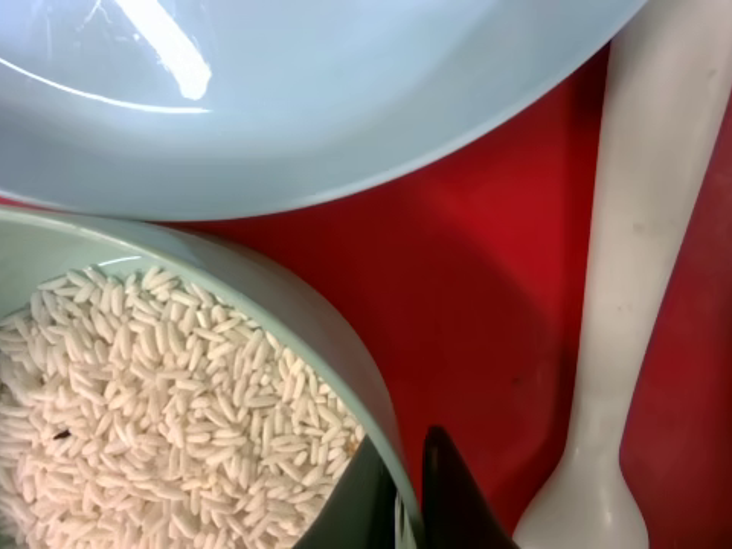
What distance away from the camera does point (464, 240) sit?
9.8cm

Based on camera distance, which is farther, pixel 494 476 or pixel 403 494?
pixel 494 476

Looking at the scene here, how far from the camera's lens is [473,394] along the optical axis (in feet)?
0.360

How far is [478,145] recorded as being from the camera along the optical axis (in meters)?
0.092

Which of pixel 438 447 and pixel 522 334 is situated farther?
pixel 522 334

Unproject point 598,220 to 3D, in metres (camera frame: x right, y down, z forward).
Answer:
(0.045, -0.010, 0.091)

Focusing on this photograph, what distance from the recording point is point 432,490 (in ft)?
0.219

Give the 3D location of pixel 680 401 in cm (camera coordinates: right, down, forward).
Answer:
(7.2, 2.9, 10.6)

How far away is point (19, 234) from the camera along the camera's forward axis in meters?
0.097

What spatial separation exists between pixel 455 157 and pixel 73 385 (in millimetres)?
91

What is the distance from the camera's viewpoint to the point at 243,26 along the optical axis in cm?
8.4

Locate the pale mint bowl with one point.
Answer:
[307,321]

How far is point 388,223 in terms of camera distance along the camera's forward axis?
0.325ft

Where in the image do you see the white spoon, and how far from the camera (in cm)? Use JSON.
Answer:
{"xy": [644, 275], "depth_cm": 9.3}

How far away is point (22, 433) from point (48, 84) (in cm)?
7.3

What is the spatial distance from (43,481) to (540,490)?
0.368 ft

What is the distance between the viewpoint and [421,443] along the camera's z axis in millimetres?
114

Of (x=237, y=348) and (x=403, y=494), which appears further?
(x=237, y=348)

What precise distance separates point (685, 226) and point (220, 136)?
87 mm
